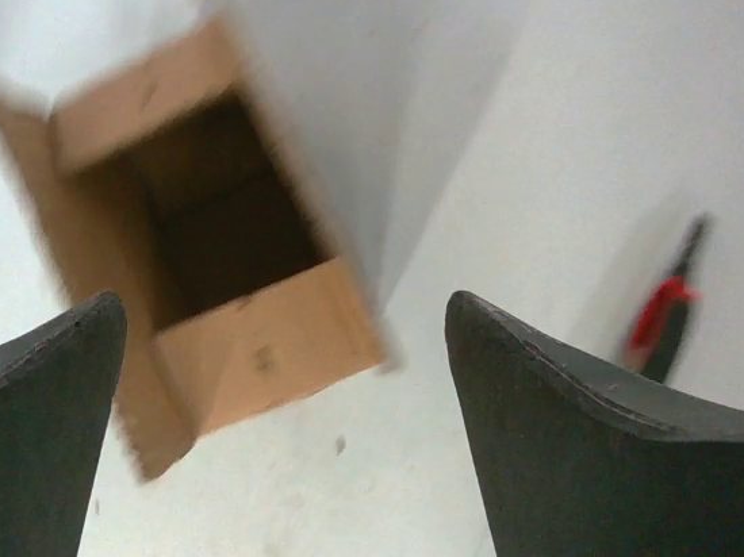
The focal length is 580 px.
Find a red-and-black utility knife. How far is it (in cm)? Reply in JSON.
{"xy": [662, 323], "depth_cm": 33.0}
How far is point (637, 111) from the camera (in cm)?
35.0
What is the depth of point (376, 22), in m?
0.38
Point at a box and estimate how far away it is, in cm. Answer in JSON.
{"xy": [179, 215], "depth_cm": 38.7}
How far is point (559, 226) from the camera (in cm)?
35.4
